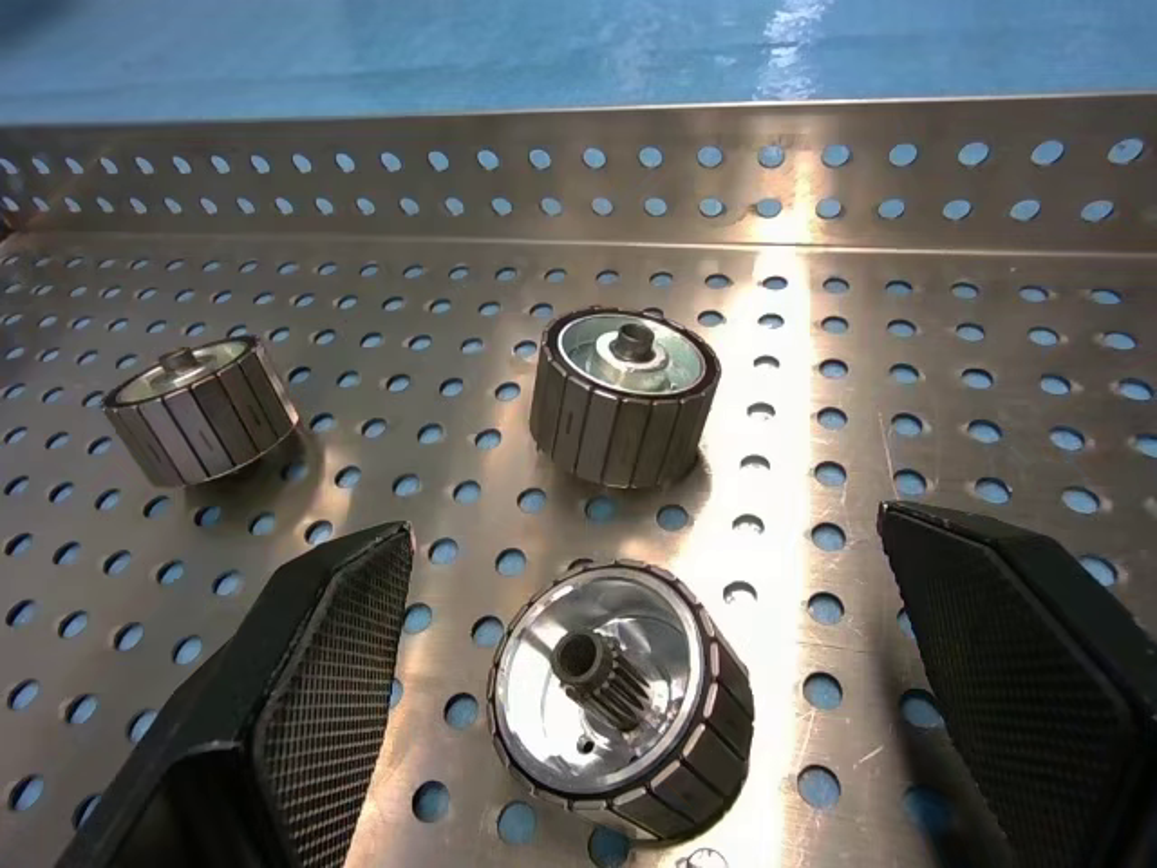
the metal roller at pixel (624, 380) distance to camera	5.6 inches
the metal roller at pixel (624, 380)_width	1.4 inches
